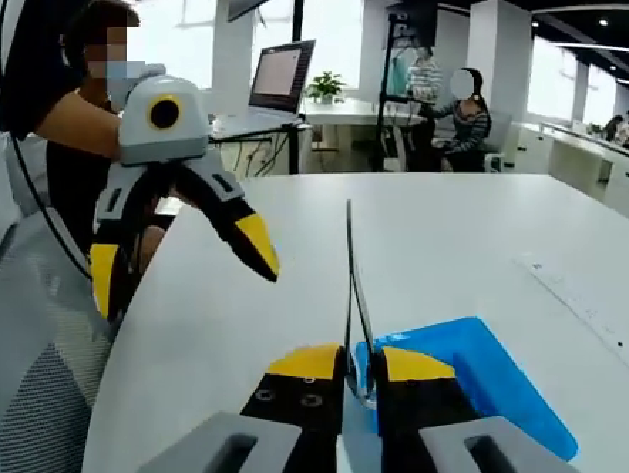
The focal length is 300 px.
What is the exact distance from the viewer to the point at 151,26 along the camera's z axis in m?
3.268

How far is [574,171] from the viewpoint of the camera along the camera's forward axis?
85.91 inches

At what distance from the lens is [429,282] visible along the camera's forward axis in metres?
0.374

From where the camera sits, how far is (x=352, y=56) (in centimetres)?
375.4

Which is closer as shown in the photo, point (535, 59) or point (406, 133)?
point (406, 133)

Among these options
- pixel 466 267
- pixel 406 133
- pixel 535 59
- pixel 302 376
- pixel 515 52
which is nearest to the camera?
pixel 302 376

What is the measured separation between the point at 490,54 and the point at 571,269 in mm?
4096

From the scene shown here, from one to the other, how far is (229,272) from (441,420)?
370 millimetres

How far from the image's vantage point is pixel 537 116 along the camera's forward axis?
3.740 m

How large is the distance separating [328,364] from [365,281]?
29.6cm

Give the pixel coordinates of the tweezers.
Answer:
(355, 277)

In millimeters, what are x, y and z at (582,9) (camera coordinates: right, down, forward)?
(3247, -2849, 1743)

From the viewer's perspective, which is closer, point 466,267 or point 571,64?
point 466,267

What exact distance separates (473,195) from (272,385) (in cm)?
71.2

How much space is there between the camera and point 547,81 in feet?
11.374

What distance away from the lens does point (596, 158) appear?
6.603 feet

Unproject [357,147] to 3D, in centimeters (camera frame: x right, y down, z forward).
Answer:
(40.6, -85.6, 278.0)

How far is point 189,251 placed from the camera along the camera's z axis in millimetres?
442
